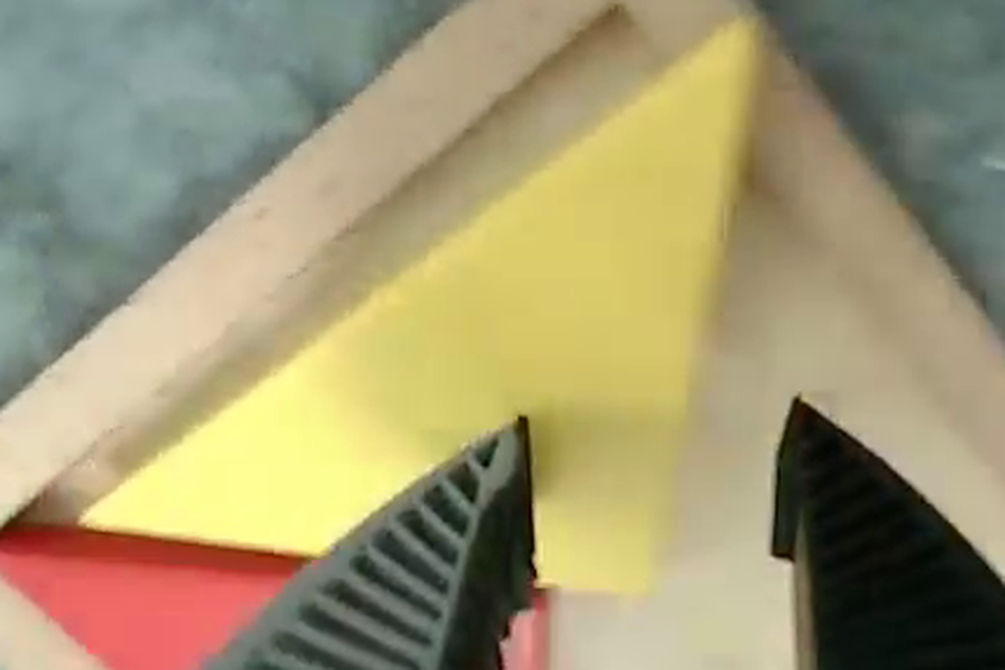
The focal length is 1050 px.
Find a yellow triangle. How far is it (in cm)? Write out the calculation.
Position in the image: (558, 315)
Edge pixels: (413, 268), (650, 582)
Apparent size = √((650 − 413)² + (582 − 268)²) = 393 px
Physical size ≈ 4.7 cm
Depth = focal length × physical size ÷ apparent size = 1050 × 4.7 ÷ 393 = 12.6 cm
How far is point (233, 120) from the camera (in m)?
0.121
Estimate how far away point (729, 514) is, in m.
0.134
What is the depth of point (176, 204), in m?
0.123
